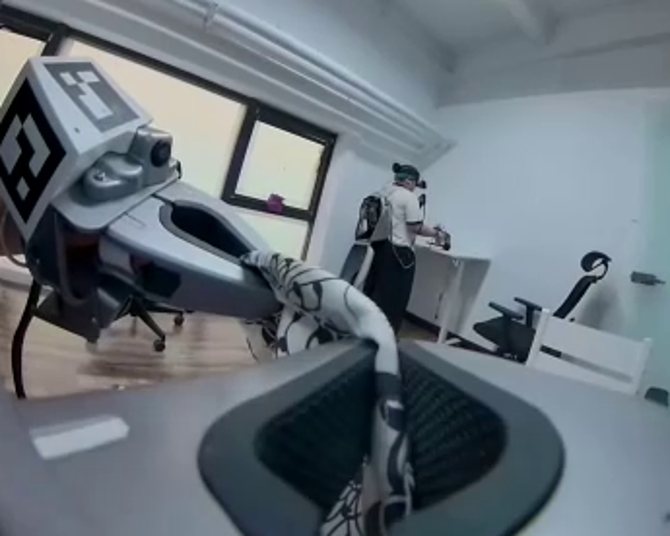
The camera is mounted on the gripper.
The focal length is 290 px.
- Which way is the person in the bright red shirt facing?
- The person's shirt is white, not red, and they are facing towards the right.
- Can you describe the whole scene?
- A grey gripper with a black-and-white marker block fills the foreground, along with a strip of white material that has a black pattern. Behind it is a room with white walls, dark-framed windows and a wooden-looking floor. Someone stands at a white table in the background, and there are chairs to the right.
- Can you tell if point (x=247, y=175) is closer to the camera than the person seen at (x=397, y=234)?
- No
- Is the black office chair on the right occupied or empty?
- The black office chair is empty.
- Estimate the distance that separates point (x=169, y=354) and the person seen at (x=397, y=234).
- I'd say 1.73 meters.
